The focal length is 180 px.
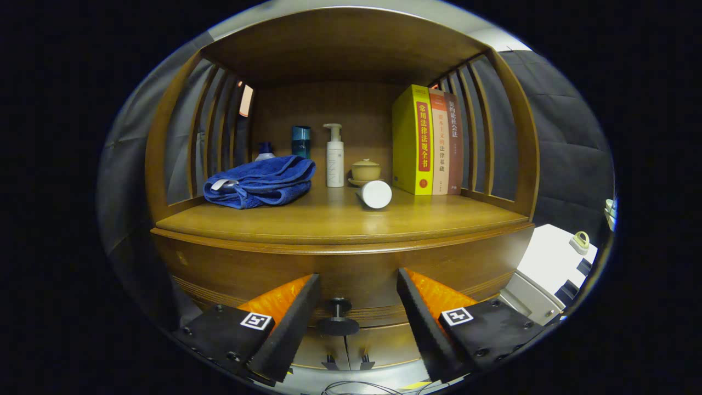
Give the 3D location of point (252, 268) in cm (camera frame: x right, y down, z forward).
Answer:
(-10.4, 7.3, 14.7)

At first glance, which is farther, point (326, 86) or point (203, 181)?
point (326, 86)

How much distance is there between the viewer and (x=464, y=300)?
8.1 centimetres

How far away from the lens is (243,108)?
395mm

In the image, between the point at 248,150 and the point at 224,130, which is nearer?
the point at 224,130

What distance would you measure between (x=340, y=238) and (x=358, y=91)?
519 millimetres

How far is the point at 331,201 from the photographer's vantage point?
0.994ft

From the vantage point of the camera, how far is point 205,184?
239 millimetres

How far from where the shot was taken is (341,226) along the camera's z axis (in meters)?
0.183

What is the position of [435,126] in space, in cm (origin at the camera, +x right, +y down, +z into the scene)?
(17.0, -19.1, 32.0)

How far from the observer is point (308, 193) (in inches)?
14.62

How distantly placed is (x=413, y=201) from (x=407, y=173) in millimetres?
124

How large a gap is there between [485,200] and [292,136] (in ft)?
1.606

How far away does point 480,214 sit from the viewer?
0.686 ft

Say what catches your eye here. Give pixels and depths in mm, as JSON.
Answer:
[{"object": "folded blue towel", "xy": [260, 181], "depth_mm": 251}, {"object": "wooden counter", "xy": [306, 220], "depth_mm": 204}, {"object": "small lidded ceramic pot", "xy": [365, 171], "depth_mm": 430}, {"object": "drawer", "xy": [356, 274], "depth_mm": 154}, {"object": "white pump bottle", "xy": [334, 156], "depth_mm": 452}, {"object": "teal cup", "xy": [300, 140], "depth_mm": 431}]

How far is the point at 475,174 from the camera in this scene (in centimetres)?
31.5

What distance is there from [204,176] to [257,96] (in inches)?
14.67

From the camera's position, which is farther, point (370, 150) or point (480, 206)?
point (370, 150)
